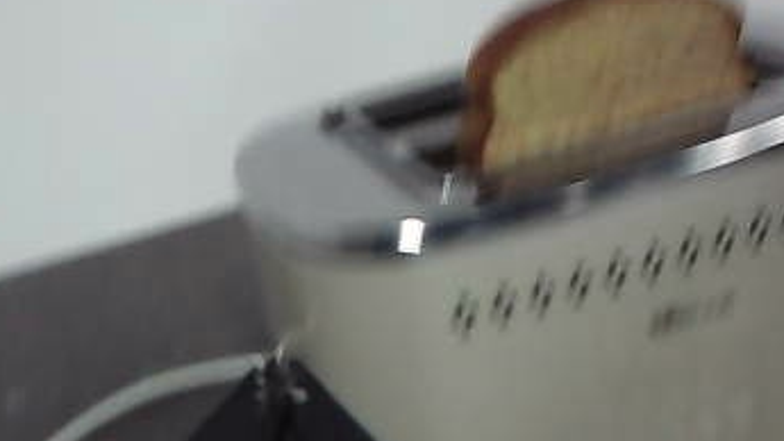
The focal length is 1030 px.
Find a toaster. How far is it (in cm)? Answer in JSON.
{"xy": [621, 358], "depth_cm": 34.8}
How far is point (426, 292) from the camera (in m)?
0.324
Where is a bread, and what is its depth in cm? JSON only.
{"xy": [612, 60], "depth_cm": 33.8}
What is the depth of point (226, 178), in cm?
81.6
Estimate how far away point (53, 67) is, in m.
0.749
